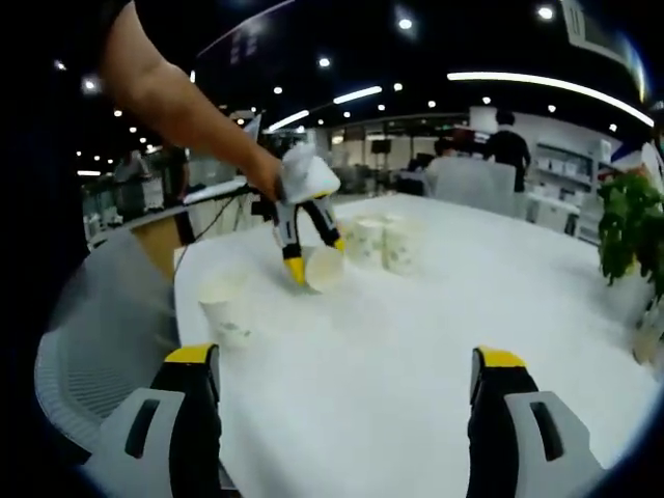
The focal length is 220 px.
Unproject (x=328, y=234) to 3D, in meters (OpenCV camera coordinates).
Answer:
(-0.023, -0.028, 0.371)

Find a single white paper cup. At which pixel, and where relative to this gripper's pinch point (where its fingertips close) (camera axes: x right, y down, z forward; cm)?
[226, 306], offset (-13.3, 0.2, 7.6)

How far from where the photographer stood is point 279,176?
0.30 m

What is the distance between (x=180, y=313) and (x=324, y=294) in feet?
0.83

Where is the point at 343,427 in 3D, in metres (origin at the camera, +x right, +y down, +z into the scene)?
(0.002, 0.154, 0.146)

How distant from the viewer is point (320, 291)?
351mm

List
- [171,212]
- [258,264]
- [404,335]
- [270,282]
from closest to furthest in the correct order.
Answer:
[404,335] → [270,282] → [258,264] → [171,212]

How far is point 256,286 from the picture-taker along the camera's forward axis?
36.7 centimetres

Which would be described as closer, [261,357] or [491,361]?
[491,361]

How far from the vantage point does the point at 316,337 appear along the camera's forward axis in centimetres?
25.7

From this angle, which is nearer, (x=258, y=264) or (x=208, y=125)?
(x=208, y=125)

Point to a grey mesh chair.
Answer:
(99, 342)

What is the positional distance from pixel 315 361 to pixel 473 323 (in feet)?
0.71

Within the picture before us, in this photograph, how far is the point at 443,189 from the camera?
109.4cm

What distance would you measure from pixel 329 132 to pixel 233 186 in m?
5.50

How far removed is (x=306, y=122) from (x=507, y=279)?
612.5 centimetres

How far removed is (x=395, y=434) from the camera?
13.6 cm

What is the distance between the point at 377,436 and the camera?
0.445 feet

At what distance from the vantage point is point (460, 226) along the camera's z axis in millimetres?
670
